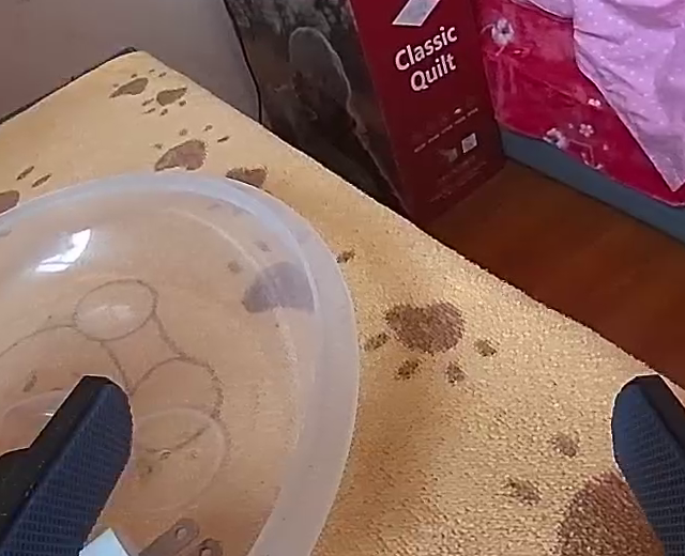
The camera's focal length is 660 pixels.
Prompt: the depth at point (413, 415) (centimeters)? Leave out the unit.
Response: 18.0

Prompt: Which is nearer to the camera, would you say: point (605, 265) or point (456, 261)?
Response: point (456, 261)

Prompt: Identify the one closer to the camera: point (383, 160) or point (334, 519).
Response: point (334, 519)

Prompt: Is it point (355, 383) or point (451, 175) that's closer to the camera?
Response: point (355, 383)

